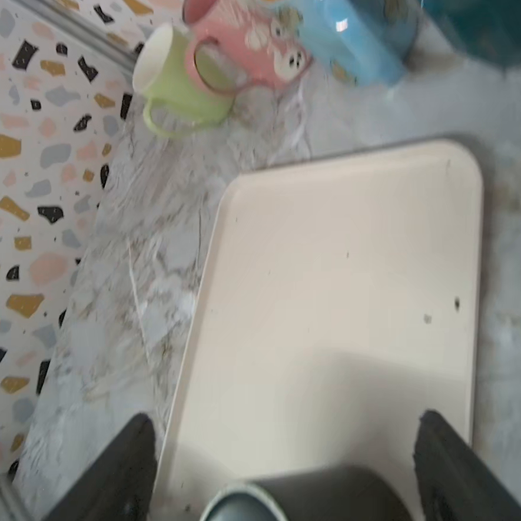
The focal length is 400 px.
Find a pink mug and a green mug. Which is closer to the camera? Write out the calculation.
Pink mug: at (229, 22), depth ~ 35.7 cm
Green mug: at (197, 105), depth ~ 46.9 cm
Compare the depths: 35.7 < 46.9
Closer to the camera: pink mug
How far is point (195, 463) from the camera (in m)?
0.349
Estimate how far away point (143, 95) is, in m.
0.446
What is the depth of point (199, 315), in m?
0.401
